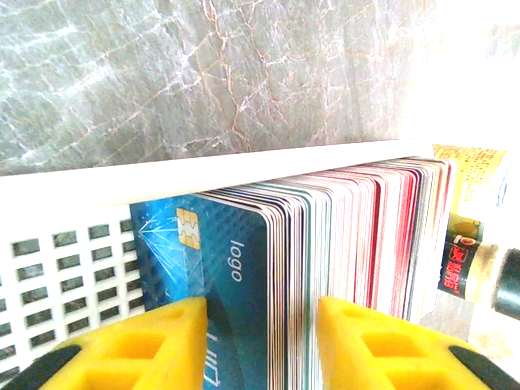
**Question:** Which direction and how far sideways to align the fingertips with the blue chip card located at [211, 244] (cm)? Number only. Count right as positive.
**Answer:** -1.4

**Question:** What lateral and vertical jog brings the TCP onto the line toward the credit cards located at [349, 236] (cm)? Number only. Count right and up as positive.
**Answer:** +2.7, +1.7

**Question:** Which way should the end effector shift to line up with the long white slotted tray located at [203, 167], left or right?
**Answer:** left

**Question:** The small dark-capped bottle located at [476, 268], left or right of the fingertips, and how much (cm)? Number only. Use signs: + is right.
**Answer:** +11.3

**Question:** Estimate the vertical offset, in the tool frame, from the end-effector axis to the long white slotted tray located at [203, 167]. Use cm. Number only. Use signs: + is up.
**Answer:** +4.5

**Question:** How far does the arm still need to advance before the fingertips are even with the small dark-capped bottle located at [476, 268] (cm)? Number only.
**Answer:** 6.5

